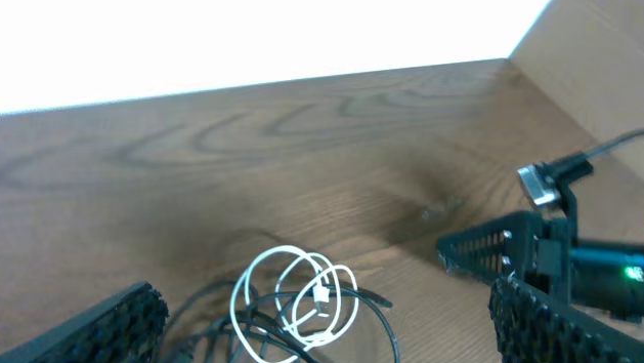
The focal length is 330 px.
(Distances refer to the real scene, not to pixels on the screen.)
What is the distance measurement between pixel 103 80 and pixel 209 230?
246 millimetres

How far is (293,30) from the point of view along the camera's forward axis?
50.7 centimetres

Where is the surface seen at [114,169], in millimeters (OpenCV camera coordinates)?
(-245, -14, 393)

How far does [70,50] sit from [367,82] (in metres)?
0.453

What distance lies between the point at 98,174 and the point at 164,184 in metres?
0.072

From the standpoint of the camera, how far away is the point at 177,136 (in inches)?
17.50

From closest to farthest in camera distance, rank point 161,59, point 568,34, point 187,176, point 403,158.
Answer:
point 187,176, point 161,59, point 403,158, point 568,34

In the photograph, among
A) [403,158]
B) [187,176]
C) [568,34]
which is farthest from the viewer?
[568,34]

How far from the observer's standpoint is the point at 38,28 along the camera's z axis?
0.357m

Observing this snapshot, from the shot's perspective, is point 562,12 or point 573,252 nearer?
point 573,252

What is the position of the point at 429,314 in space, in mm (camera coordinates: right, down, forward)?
(125, 154, 383)

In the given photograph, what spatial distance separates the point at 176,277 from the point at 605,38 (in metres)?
0.898

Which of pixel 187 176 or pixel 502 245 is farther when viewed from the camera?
pixel 187 176

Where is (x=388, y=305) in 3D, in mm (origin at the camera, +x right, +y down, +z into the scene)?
(76, 140, 376)

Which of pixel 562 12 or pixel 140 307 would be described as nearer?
pixel 140 307

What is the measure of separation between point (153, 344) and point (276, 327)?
0.247m

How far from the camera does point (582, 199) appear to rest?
0.586 metres

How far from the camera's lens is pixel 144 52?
16.75 inches

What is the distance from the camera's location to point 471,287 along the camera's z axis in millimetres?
419

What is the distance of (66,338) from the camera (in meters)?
0.062

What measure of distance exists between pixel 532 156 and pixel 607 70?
0.273 m

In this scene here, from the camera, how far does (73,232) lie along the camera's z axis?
1.114 ft

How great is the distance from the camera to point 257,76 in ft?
1.774
